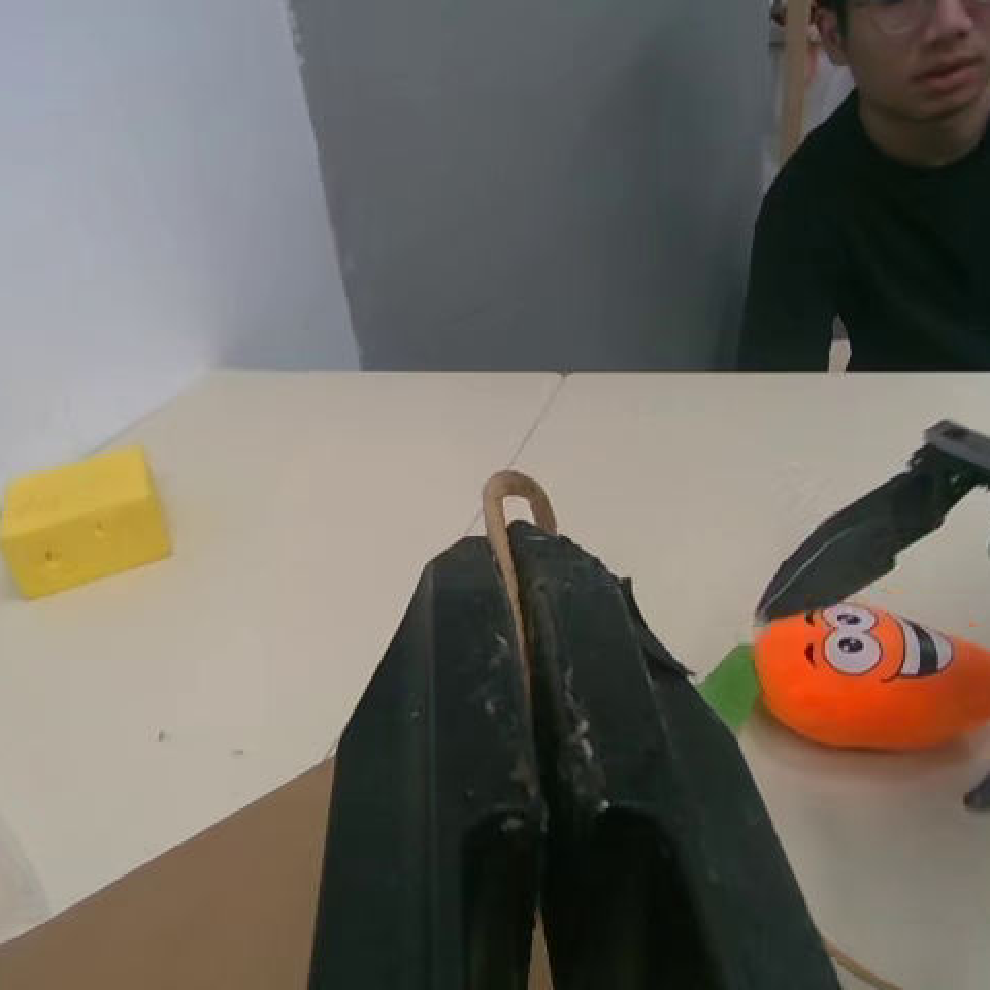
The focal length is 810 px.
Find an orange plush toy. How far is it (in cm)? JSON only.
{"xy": [861, 679], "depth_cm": 30.9}
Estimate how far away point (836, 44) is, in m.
0.835
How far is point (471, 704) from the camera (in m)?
0.062
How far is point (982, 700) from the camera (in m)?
0.300
